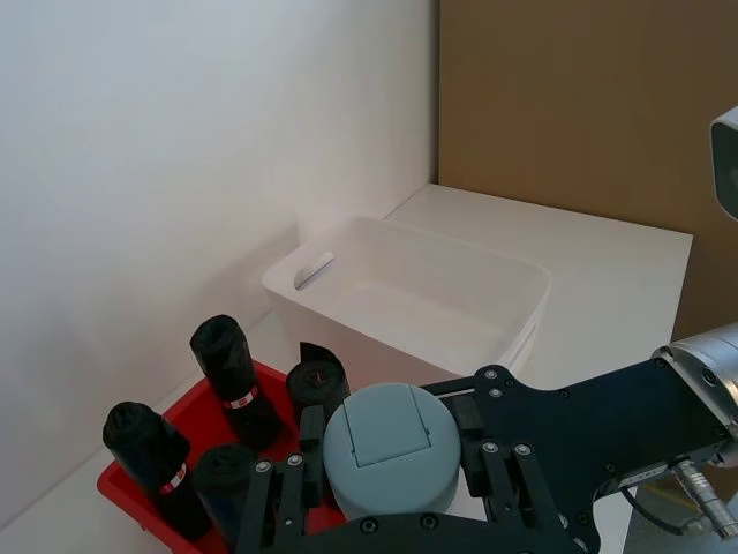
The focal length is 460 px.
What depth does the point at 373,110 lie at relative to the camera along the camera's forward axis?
75.9cm

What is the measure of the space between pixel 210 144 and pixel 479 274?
355mm

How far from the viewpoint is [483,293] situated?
1.906ft

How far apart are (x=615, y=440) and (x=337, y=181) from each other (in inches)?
23.68

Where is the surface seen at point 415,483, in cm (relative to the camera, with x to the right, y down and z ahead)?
(1.6, 7.5, 16.0)

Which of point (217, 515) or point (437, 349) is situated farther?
point (437, 349)

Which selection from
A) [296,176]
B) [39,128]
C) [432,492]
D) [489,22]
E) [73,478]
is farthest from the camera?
[489,22]

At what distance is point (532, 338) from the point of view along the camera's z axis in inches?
20.70

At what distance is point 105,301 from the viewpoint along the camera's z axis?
461 mm

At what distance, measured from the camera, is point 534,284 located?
0.52 metres

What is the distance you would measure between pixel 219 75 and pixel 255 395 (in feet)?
1.14

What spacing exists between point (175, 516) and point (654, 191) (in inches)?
32.32

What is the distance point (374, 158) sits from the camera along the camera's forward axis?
80.1cm

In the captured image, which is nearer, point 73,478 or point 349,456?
point 349,456

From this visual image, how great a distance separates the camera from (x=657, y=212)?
77.3 cm

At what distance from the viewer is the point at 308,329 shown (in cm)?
51.7

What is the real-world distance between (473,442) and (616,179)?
0.76 meters

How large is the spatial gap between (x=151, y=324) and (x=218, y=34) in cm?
32.9

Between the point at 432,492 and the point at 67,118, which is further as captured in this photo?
the point at 67,118

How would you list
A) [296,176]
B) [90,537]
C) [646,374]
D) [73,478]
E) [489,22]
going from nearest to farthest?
[646,374]
[90,537]
[73,478]
[296,176]
[489,22]

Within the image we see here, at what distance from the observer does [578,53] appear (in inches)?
28.57

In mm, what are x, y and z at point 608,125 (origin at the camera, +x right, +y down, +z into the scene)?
(395, -243, 752)

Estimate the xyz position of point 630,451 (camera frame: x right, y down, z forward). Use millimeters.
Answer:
(107, 75, 186)
